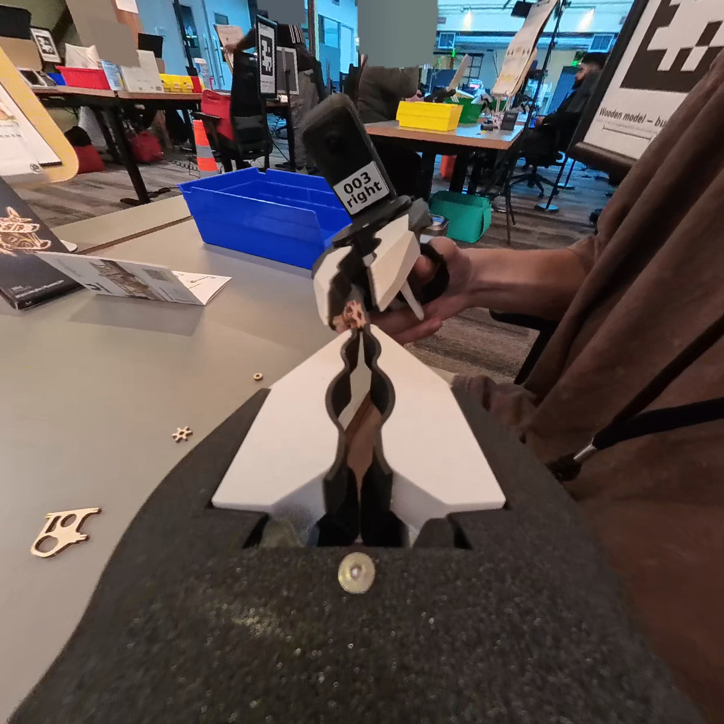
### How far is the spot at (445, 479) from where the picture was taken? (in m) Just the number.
0.069

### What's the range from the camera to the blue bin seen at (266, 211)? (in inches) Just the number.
19.0

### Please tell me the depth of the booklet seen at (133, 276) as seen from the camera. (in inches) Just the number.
14.9

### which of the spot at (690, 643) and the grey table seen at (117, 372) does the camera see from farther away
grey table seen at (117, 372)

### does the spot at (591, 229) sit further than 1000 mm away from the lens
yep

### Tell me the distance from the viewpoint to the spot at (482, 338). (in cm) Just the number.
150.0

